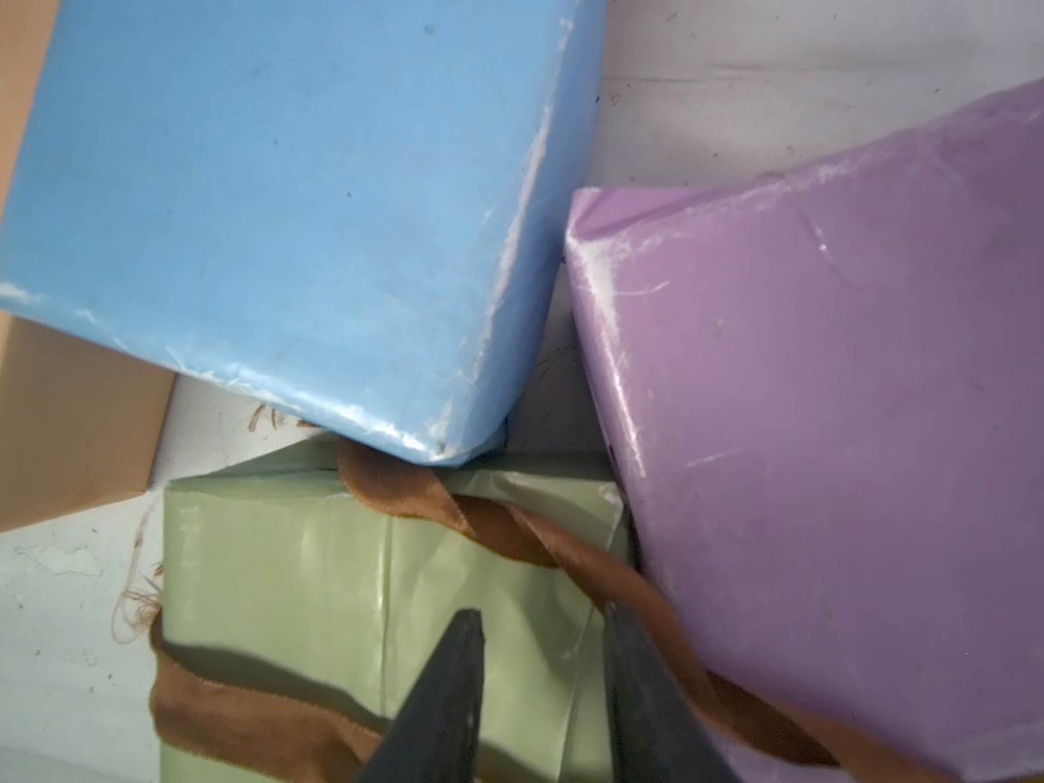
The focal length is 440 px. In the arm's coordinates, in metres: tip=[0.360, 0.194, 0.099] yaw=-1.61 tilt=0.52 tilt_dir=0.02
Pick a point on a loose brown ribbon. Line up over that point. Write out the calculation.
Loose brown ribbon: at (516, 525)
Spot straight below the gripper: (541, 605)
Gap right in the image ≈ -0.007 m
Gap up in the image ≈ 0.019 m
Image right, in the arm's axes = (cos(yaw), sin(yaw)) = (cos(-1.61), sin(-1.61)) = (-0.039, -0.999)
Image up, in the arm's axes = (-sin(yaw), cos(yaw)) = (0.999, -0.039)
Move = gap right × image right + gap up × image up = -0.007 × (-0.039, -0.999) + 0.019 × (0.999, -0.039) = (0.019, 0.006) m
New position = tip + move = (0.360, 0.194) + (0.019, 0.006) = (0.379, 0.200) m
Length of the move = √(0.019² + 0.006²) = 0.01992 m
Lined up to begin with (within 0.02 m)? 0.01992 < 0.02, so yes
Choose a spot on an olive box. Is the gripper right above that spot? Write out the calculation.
Olive box: at (298, 562)
Spot straight below the gripper: (541, 605)
Gap right in the image ≈ -0.064 m
Gap up in the image ≈ 0.007 m
Image right, in the arm's axes = (cos(yaw), sin(yaw)) = (cos(-1.61), sin(-1.61)) = (-0.039, -0.999)
Image up, in the arm's axes = (-sin(yaw), cos(yaw)) = (0.999, -0.039)
Move = gap right × image right + gap up × image up = -0.064 × (-0.039, -0.999) + 0.007 × (0.999, -0.039) = (0.009, 0.064) m
New position = tip + move = (0.360, 0.194) + (0.009, 0.064) = (0.369, 0.258) m
Length of the move = √(0.009² + 0.064²) = 0.065 m
Lined up (within 0.02 m)? 0.065 ≥ 0.02, so no
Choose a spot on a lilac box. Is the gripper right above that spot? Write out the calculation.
Lilac box: at (901, 406)
Spot straight below the gripper: (541, 605)
Gap right in the image ≈ 0.077 m
Gap up in the image ≈ 0.046 m
Image right, in the arm's axes = (cos(yaw), sin(yaw)) = (cos(-1.61), sin(-1.61)) = (-0.039, -0.999)
Image up, in the arm's axes = (-sin(yaw), cos(yaw)) = (0.999, -0.039)
Move = gap right × image right + gap up × image up = 0.077 × (-0.039, -0.999) + 0.046 × (0.999, -0.039) = (0.043, -0.079) m
New position = tip + move = (0.360, 0.194) + (0.043, -0.079) = (0.403, 0.115) m
Length of the move = √(0.043² + (-0.079)²) = 0.090 m
Lined up (within 0.02 m)? 0.090 ≥ 0.02, so no
